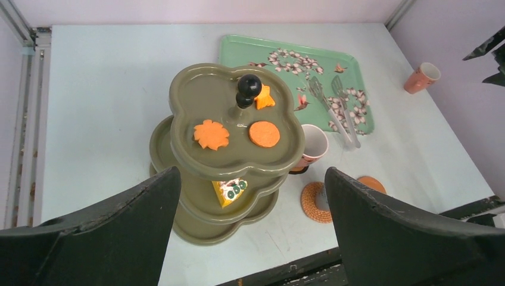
* **the pinkish cup @ (425, 75) width estimate (inches):** 2.3
* **the round orange pastry @ (264, 131) measured width (inches):** 1.7
* **viewer distance to the woven brown coaster @ (321, 215) (inches):** 23.1
* **closest between the round orange pastry @ (264, 131) and the pinkish cup @ (425, 75):** round orange pastry
